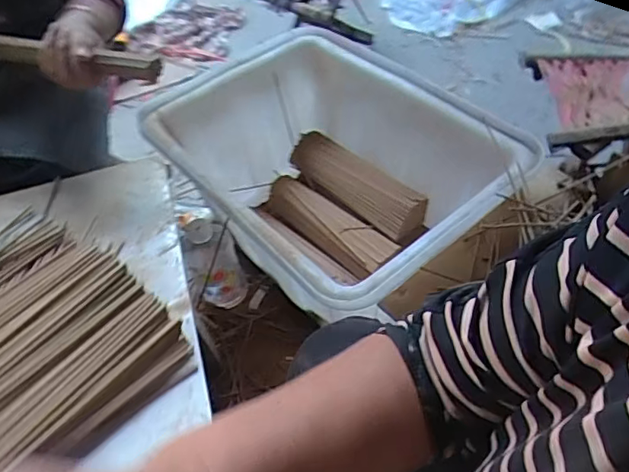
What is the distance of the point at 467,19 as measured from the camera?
65.00 inches

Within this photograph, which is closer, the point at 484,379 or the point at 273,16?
the point at 484,379

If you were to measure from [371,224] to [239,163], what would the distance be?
28.8 centimetres

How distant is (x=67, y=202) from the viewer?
0.63 m

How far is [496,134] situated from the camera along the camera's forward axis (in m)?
0.85

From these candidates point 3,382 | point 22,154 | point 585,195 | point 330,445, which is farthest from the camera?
point 585,195

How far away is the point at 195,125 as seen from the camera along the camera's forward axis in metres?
0.98

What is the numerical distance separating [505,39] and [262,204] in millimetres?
964

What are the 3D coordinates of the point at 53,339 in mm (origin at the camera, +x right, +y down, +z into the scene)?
(-231, 92, 470)

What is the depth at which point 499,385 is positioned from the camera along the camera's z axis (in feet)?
0.93

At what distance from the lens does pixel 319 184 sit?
1.09 meters

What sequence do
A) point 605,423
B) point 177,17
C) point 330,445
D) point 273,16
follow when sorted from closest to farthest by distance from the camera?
point 605,423 → point 330,445 → point 273,16 → point 177,17

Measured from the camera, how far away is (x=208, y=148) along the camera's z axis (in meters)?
0.99

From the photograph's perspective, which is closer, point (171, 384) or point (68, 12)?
point (171, 384)

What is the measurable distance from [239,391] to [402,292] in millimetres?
344

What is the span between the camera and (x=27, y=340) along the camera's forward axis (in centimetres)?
46.8

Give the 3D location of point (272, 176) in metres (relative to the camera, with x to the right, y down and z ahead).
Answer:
(-0.089, -0.128, 1.134)

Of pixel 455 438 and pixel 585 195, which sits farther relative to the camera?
pixel 585 195

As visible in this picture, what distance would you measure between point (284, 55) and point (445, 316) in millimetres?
854

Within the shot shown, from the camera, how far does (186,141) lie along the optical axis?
964 millimetres

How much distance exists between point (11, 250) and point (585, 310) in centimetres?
55.7

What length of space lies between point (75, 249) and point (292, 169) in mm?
628

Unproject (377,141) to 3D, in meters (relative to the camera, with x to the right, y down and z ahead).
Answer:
(0.135, -0.204, 1.139)
